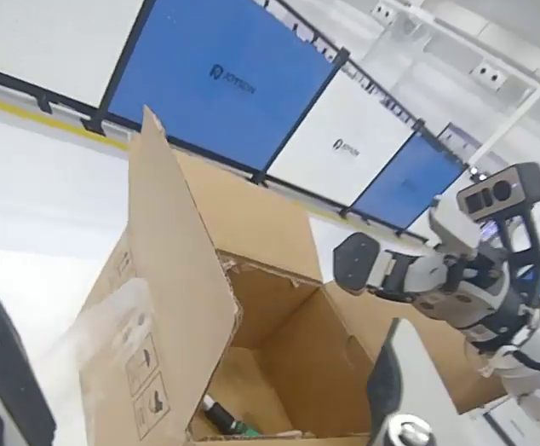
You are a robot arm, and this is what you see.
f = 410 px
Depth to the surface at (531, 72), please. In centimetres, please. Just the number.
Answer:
729.0
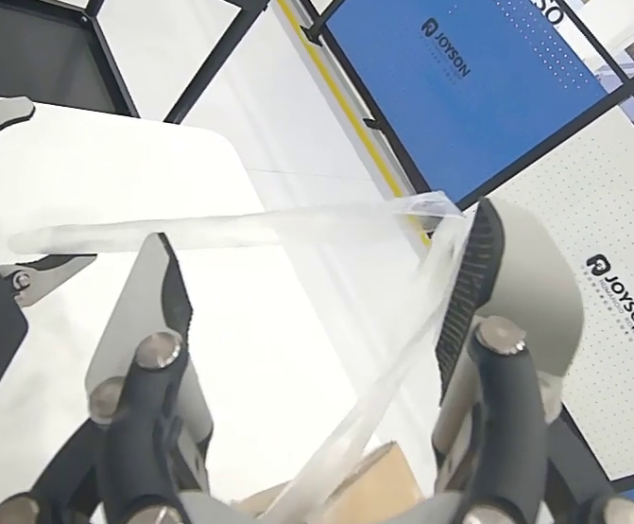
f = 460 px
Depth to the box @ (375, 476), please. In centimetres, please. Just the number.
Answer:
25.8
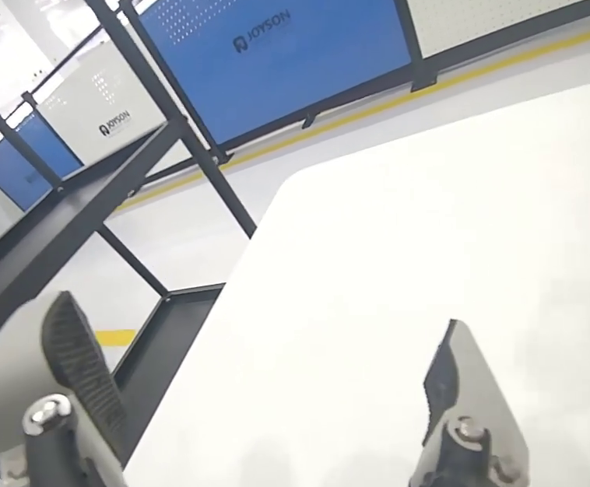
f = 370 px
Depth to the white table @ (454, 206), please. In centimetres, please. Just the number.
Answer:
29.4
